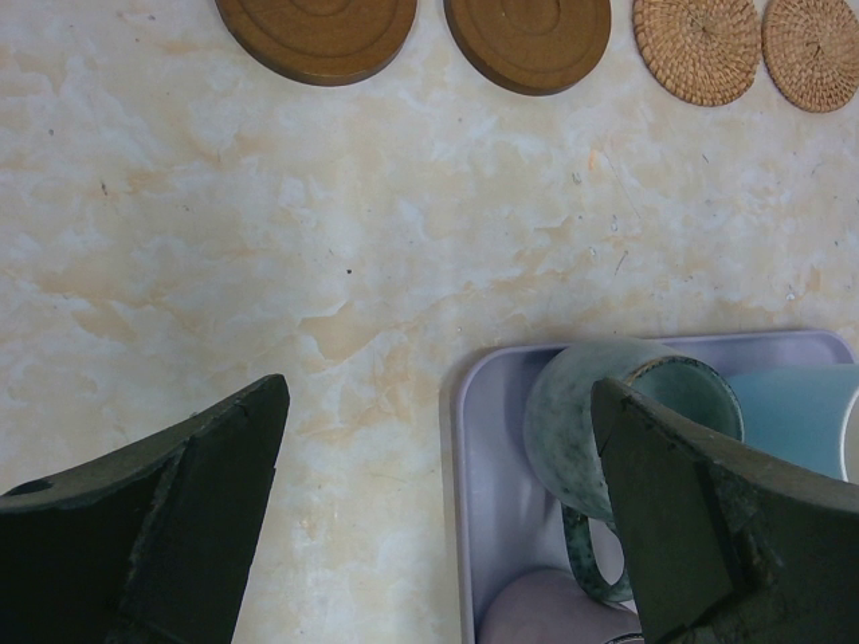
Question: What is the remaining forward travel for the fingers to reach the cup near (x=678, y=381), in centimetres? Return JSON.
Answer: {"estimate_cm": 6.7}

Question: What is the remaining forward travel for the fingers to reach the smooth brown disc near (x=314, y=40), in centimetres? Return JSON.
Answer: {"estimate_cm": 21.2}

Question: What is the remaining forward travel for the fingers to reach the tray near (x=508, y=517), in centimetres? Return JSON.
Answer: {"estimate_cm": 2.8}

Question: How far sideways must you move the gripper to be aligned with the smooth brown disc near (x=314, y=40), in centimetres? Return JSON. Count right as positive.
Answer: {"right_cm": -6.8}

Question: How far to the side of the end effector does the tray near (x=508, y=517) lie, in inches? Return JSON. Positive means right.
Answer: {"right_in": 1.6}

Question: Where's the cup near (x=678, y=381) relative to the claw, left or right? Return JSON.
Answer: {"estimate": "right"}

